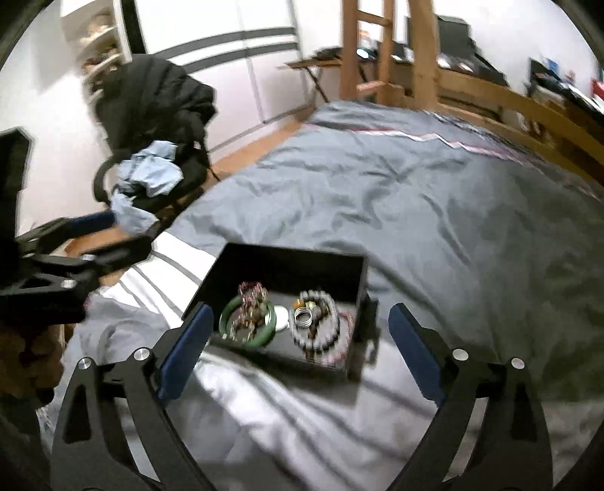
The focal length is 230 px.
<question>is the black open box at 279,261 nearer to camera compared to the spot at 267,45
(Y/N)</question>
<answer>Y.</answer>
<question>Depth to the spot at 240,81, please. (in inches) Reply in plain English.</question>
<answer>The camera is separated from the spot at 240,81 by 67.8 inches.</answer>
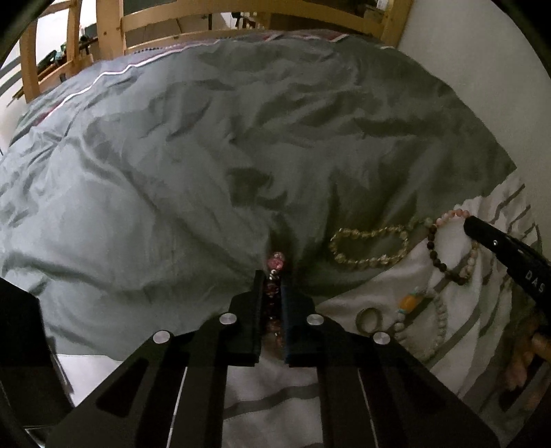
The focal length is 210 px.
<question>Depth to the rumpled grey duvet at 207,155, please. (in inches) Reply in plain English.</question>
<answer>The camera is separated from the rumpled grey duvet at 207,155 by 6.9 inches.</answer>
